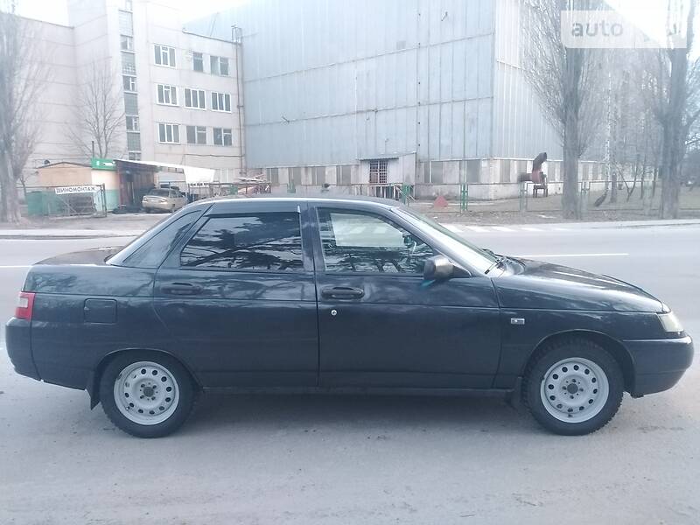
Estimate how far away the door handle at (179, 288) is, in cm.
294.6
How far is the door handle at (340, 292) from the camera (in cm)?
291.6
